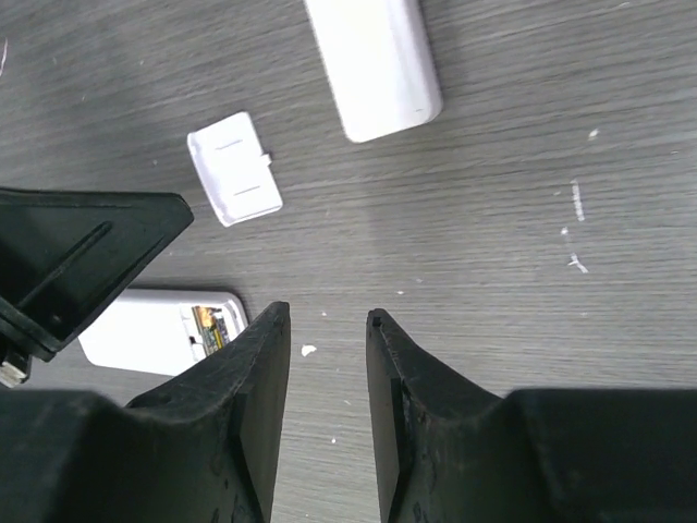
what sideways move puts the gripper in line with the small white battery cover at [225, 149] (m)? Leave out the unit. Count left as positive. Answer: 0.051
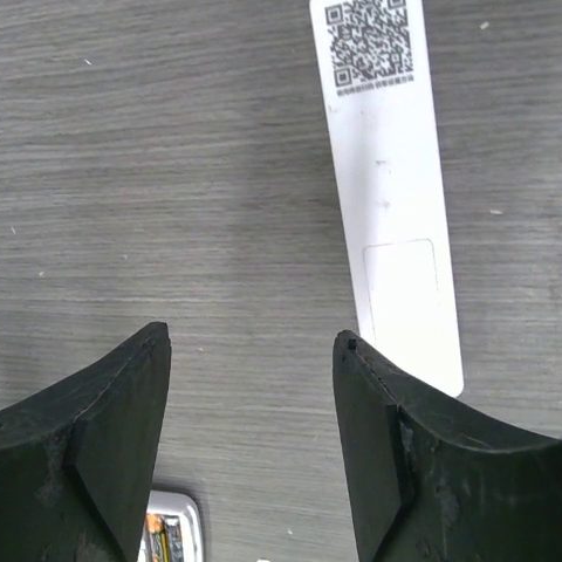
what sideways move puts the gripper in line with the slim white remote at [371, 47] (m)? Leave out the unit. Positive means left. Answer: -0.040
